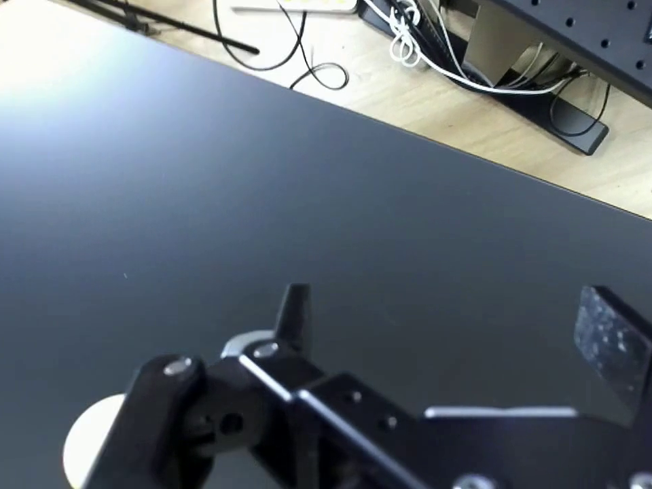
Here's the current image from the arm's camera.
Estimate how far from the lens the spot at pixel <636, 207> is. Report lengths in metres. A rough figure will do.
1.04
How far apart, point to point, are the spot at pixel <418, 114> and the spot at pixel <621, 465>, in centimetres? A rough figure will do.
110
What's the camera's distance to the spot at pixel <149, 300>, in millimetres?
506
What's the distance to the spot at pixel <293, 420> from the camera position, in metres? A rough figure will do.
0.10
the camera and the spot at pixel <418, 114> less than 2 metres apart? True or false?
True
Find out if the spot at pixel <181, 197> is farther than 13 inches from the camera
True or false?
True
